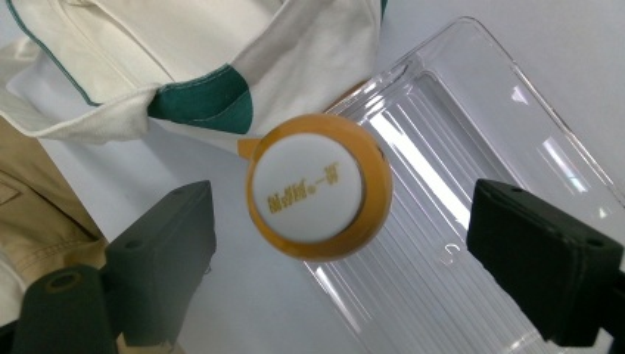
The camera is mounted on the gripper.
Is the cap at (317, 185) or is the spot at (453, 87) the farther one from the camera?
The spot at (453, 87)

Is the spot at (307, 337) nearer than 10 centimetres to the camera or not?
Nope

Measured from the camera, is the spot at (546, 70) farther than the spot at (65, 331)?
Yep

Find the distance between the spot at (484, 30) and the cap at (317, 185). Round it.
24 centimetres

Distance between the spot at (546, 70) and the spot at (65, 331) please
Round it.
31 centimetres

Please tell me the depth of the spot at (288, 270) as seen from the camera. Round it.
26 centimetres

